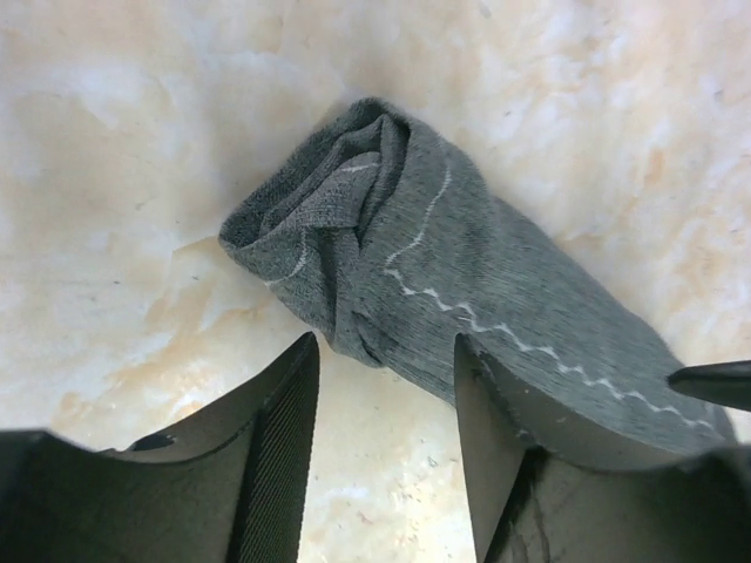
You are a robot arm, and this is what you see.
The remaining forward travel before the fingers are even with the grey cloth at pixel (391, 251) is 33 mm.
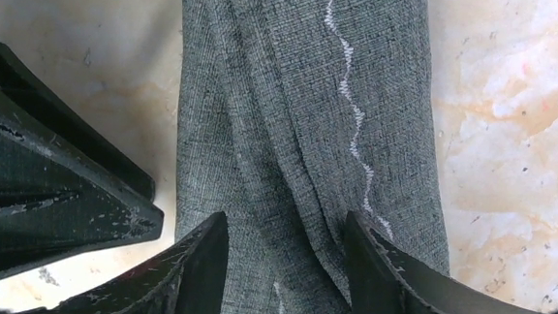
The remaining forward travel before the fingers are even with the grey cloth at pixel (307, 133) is 16 mm.
